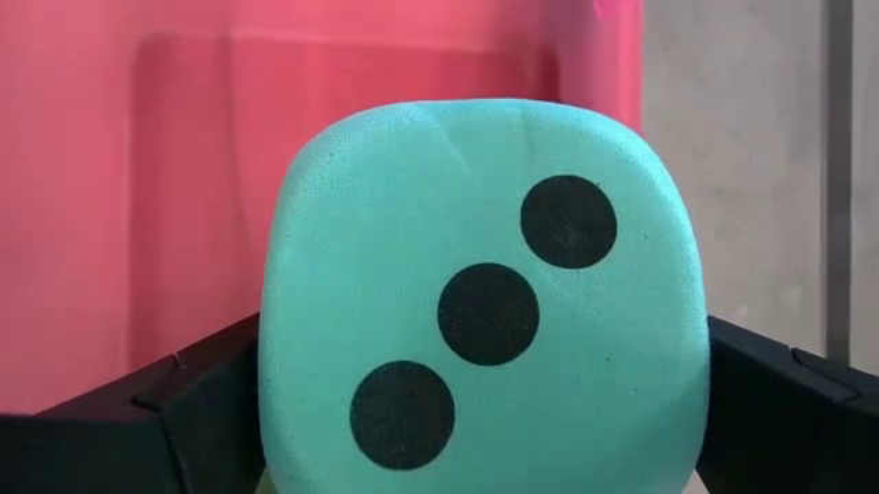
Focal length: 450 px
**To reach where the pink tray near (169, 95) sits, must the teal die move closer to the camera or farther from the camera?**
Farther

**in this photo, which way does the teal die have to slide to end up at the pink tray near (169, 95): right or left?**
Left

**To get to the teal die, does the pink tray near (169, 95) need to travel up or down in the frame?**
Down

